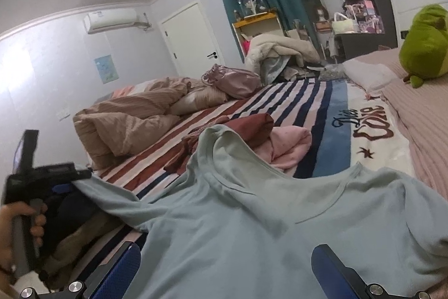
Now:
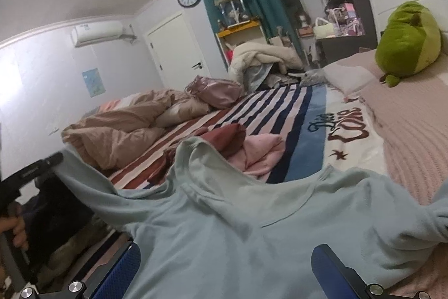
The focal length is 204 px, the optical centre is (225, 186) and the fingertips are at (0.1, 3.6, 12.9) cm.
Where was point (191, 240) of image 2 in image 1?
[214, 236]
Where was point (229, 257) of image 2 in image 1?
[257, 255]
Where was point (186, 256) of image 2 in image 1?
[209, 253]
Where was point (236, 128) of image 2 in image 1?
[264, 118]
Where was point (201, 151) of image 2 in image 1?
[227, 140]
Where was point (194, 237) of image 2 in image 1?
[218, 232]
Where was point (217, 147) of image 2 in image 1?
[243, 136]
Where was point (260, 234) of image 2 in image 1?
[294, 231]
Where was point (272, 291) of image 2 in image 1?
[308, 295]
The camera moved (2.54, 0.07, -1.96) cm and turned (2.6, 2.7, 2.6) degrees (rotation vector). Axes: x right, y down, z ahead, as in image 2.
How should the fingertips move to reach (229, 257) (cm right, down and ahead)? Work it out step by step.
In image 1: (257, 255)
Lens distortion: too large to triangulate
Estimated depth ≈ 21.9 cm
Right of the camera ≈ 0.4 cm
Down from the camera ≈ 7.9 cm
Offset = (right, down, depth) - fingertips = (0.4, 7.9, 21.9) - (0.1, 3.6, 12.9) = (0.3, 4.3, 9.0) cm
Between the fingers? no
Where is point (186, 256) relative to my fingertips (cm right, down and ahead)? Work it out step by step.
In image 1: (209, 253)
Lens distortion: too large to triangulate
Estimated depth ≈ 24.4 cm
Right of the camera ≈ -5.0 cm
Down from the camera ≈ 8.8 cm
Offset = (right, down, depth) - fingertips = (-5.0, 8.8, 24.4) - (0.1, 3.6, 12.9) = (-5.1, 5.2, 11.5) cm
Between the fingers? no
